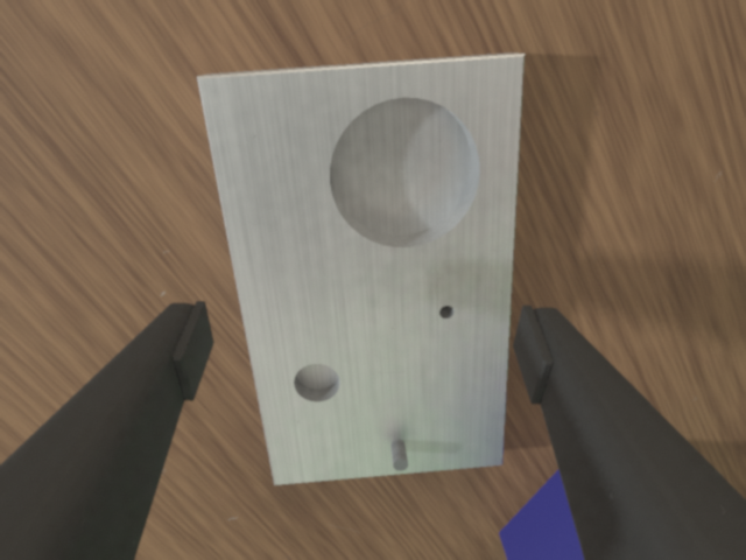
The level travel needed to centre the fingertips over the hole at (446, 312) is 2.9 cm.
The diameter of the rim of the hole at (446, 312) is 0.4 cm.
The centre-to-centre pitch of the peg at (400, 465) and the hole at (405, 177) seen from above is 8.9 cm.
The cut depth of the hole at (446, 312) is 0.6 cm.
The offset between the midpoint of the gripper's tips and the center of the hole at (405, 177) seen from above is 2.8 cm.
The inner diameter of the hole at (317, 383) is 1.4 cm.
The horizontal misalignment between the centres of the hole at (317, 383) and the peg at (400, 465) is 3.6 cm.
